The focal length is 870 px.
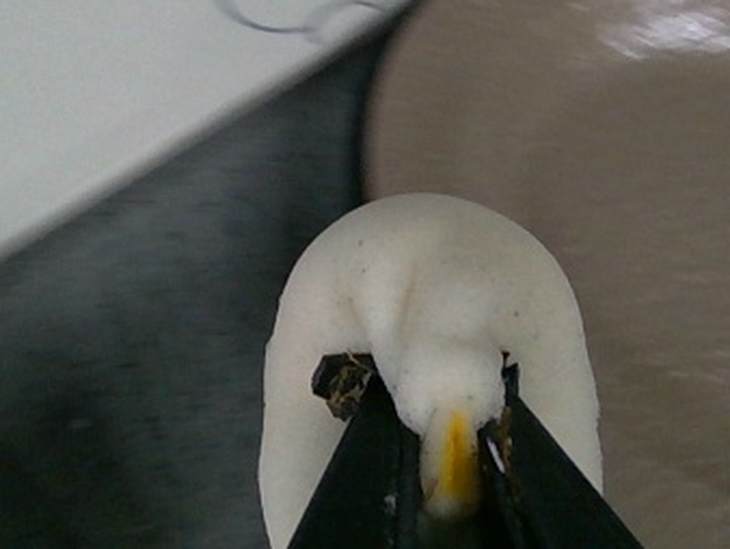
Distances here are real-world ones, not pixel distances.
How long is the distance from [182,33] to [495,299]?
0.233 m

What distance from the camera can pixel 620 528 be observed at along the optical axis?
75 millimetres

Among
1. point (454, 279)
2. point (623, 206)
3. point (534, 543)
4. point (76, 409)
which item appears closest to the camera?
point (534, 543)

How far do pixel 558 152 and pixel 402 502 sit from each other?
18.8 centimetres

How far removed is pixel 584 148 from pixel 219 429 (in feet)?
0.425

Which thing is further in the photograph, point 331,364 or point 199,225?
point 199,225

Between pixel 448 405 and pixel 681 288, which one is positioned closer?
pixel 448 405

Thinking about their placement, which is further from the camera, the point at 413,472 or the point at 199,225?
the point at 199,225

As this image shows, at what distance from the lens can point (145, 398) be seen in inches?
8.59

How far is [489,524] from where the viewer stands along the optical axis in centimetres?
7.8

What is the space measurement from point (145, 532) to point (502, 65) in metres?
0.158

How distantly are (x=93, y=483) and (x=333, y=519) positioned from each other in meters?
0.148

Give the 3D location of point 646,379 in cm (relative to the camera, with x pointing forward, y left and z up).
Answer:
(21.6, -7.0, -2.6)

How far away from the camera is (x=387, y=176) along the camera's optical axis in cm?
20.8

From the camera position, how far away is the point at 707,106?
26.2cm

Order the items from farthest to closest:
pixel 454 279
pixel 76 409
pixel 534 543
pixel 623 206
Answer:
pixel 623 206, pixel 76 409, pixel 454 279, pixel 534 543

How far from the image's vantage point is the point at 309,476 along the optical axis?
0.328 ft

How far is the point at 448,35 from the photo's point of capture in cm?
24.0

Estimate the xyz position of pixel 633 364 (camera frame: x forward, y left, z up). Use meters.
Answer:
(0.218, -0.067, -0.022)

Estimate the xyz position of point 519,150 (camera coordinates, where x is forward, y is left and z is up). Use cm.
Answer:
(24.4, -4.4, 3.5)

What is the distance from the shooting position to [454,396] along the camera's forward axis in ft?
0.282

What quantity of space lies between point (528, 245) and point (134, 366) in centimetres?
14.5

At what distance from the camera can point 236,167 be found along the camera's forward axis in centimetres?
26.1
